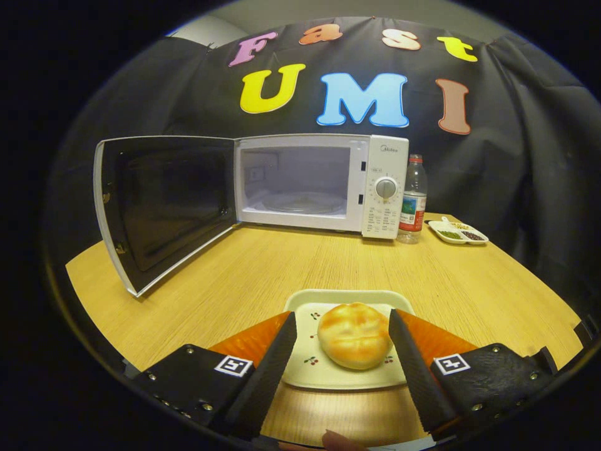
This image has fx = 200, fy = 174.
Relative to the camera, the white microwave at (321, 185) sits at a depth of 62.6 centimetres.
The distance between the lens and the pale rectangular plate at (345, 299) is 23.2 centimetres.
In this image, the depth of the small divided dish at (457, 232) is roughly 43.9 centimetres.
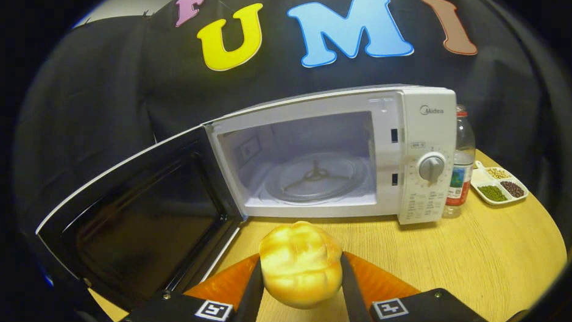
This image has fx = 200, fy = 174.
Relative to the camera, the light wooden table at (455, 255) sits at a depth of 18.0 centimetres.
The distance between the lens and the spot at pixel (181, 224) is 26.5 centimetres.
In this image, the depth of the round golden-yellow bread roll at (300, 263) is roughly 10.8 centimetres.
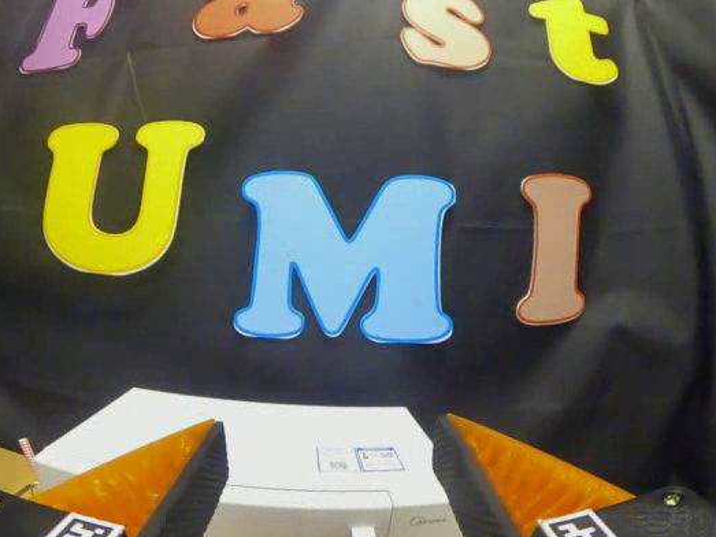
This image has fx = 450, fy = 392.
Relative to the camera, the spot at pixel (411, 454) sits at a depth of 45.2 centimetres.
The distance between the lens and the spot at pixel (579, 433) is 71.7 centimetres.
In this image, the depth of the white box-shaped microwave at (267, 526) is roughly 32.6 centimetres.
